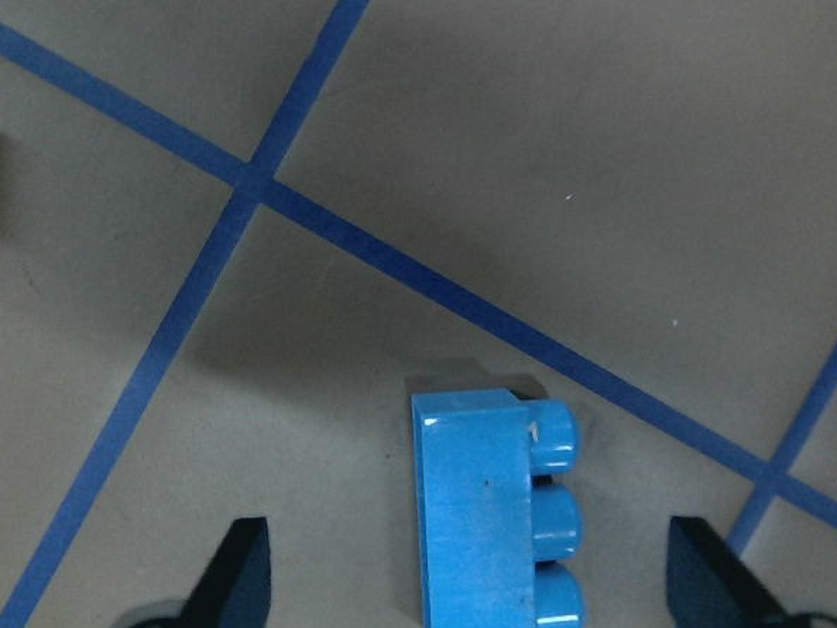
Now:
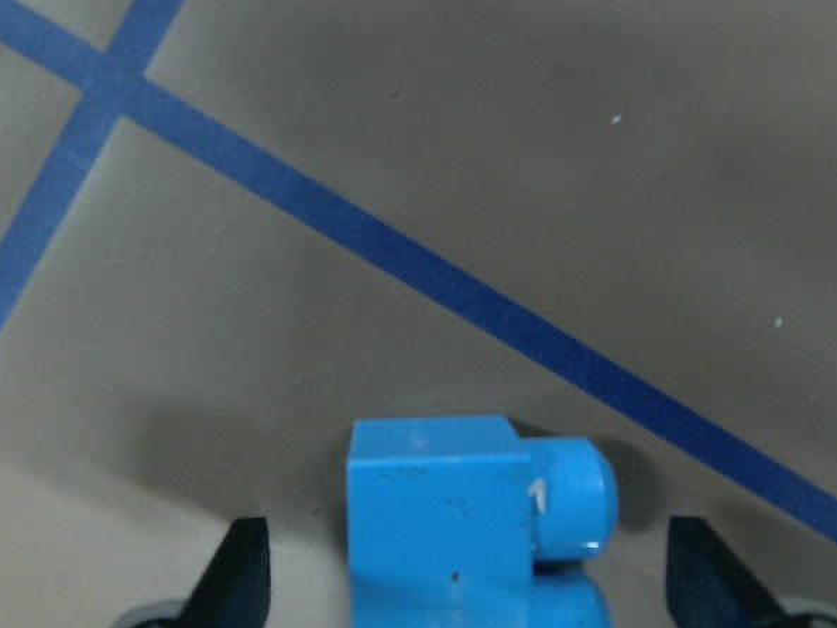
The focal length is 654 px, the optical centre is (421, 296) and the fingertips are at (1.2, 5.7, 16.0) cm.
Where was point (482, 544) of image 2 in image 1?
[502, 462]
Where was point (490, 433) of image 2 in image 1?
[500, 398]
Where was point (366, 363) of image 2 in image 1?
[417, 357]
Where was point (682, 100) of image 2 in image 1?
[609, 185]
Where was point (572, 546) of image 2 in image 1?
[554, 464]
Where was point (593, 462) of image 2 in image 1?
[565, 413]
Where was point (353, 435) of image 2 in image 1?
[412, 403]
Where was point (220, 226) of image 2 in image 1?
[323, 272]
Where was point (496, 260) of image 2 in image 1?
[498, 289]
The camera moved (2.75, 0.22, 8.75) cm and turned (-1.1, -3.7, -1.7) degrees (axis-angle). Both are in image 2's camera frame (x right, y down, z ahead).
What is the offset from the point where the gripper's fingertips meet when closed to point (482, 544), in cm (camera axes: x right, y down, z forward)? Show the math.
In image 1: (502, 462)
Lens distortion: small
With the camera's turn undone = (502, 462) rotated by (1.1, 3.7, 1.7) degrees = (540, 453)
Parallax in y = 453 - 544 = -91 px
Pixels from centre = 453 - 296 = 157 px
Depth = (focal length * move down - pixels from centre * move ahead) / parallax = (654 * 0.22 - 157 * 8.75) / (-91) = (143.88 - 1373.75) / (-91) = -1229.87 / (-91) = 13.5 cm
Right of the camera = (x - centre x) * depth / focal length = (482 - 421) * 13.5 / 654 = 1.3 cm
Down from the camera = (y - centre y) * depth / focal length = (544 - 296) * 13.5 / 654 = 5.1 cm
Offset = (right, down, depth) - fingertips = (1.3, 5.1, 13.5) - (1.2, 5.7, 16.0) = (0.1, -0.6, -2.5) cm
Would the fingertips close on that exact spot? yes
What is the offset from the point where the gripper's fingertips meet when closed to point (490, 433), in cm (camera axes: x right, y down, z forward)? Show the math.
In image 1: (500, 398)
Lens distortion: small
With the camera's turn undone = (500, 398) rotated by (1.1, 3.7, 1.7) degrees = (540, 389)
Parallax in x = 540 - 490 = 50 px
Pixels from centre = 540 - 421 = 119 px
Depth = (focal length * move right - pixels from centre * move ahead) / parallax = (654 * 2.75 - 119 * 8.75) / 50 = (1798.5 - 1041.25) / 50 = 757.25 / 50 = 15.1 cm
Right of the camera = (x - centre x) * depth / focal length = (490 - 421) * 15.1 / 654 = 1.6 cm
Down from the camera = (y - centre y) * depth / focal length = (433 - 296) * 15.1 / 654 = 3.2 cm
Offset = (right, down, depth) - fingertips = (1.6, 3.2, 15.1) - (1.2, 5.7, 16.0) = (0.4, -2.5, -0.9) cm
Would the fingertips close on that exact spot? no
